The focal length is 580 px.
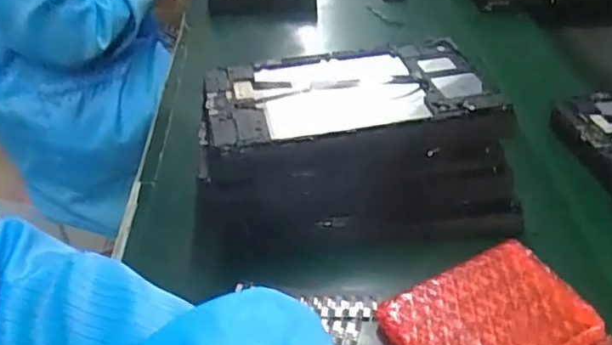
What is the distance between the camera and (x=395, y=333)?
0.374 metres

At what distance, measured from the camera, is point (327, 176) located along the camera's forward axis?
1.448ft

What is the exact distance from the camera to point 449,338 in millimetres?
360

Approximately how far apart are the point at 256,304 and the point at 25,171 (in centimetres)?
76.4

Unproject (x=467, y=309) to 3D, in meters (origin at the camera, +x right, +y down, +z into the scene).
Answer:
(0.109, 0.092, 0.376)

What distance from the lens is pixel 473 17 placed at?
93.3cm

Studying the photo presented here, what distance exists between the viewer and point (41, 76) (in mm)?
851

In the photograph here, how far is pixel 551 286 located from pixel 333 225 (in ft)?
0.558

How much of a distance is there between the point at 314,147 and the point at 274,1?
478mm

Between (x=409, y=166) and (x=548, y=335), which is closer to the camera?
(x=548, y=335)

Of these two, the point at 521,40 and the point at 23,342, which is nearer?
the point at 23,342

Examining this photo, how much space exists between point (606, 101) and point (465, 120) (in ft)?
0.808

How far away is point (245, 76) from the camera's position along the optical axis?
0.523 meters

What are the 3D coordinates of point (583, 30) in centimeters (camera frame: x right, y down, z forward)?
(43.0, -22.0, 88.3)

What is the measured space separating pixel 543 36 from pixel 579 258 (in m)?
0.452

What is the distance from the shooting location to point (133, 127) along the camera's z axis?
2.935ft

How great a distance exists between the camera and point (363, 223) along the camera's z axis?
0.456 m

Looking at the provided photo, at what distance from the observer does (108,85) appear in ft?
2.877

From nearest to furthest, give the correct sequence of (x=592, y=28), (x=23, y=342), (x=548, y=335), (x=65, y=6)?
(x=23, y=342), (x=548, y=335), (x=65, y=6), (x=592, y=28)

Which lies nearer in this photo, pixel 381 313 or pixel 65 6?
pixel 381 313

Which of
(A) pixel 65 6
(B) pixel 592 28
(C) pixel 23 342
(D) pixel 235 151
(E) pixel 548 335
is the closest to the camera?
(C) pixel 23 342

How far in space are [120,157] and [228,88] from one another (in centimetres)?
44.3

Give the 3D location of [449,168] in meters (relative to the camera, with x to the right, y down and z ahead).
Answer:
(0.114, -0.003, 0.454)
